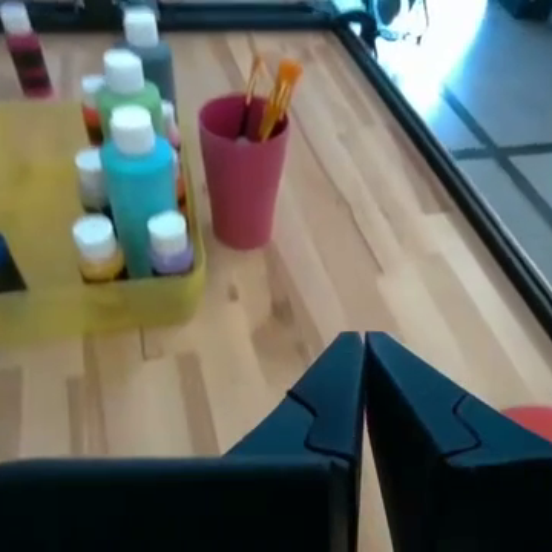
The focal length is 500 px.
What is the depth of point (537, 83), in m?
2.69
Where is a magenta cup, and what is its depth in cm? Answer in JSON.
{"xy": [241, 161], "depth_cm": 40.4}
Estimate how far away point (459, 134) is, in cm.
225.7
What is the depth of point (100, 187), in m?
0.40
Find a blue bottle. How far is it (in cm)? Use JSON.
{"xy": [135, 152], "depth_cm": 34.1}
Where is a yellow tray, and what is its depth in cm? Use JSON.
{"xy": [23, 177], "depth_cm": 51.3}
